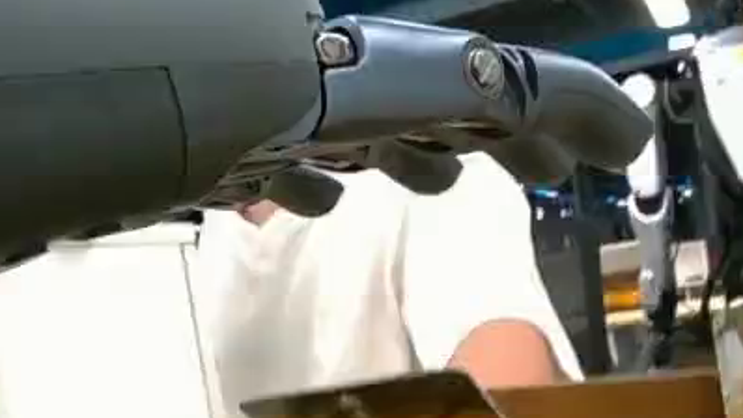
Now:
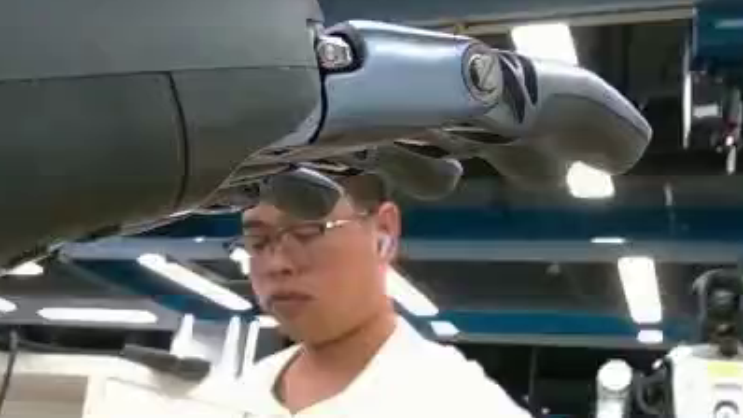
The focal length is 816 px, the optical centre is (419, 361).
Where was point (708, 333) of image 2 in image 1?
[732, 14]
